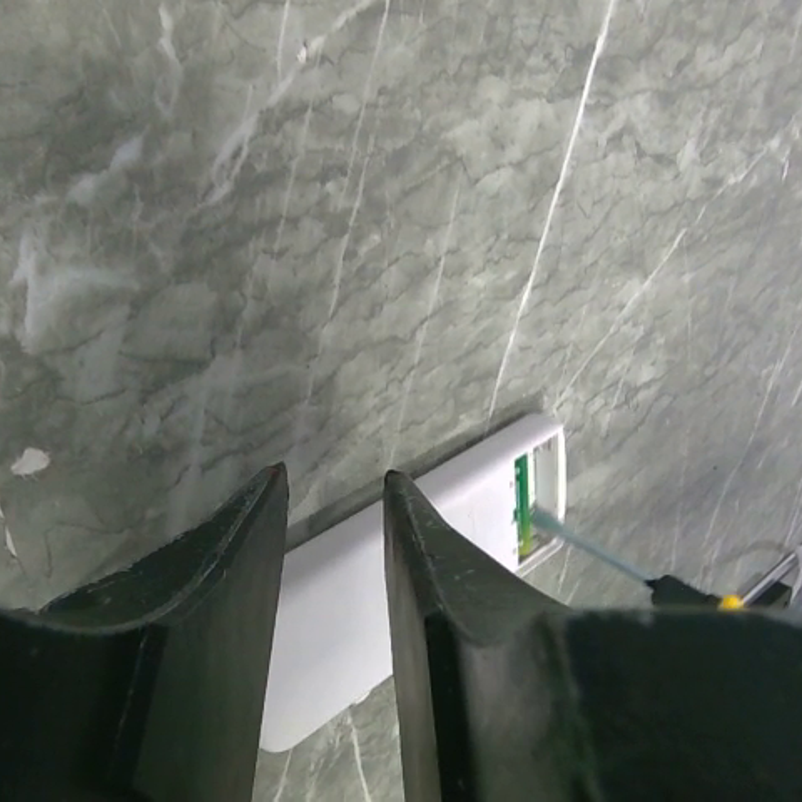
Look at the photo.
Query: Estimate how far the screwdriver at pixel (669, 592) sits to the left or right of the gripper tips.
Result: Right by 10.6 centimetres.
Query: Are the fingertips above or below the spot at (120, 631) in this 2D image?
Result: Above.
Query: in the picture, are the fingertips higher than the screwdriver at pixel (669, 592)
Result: Yes.
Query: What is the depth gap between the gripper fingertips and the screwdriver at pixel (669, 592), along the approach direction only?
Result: 0.7 centimetres.
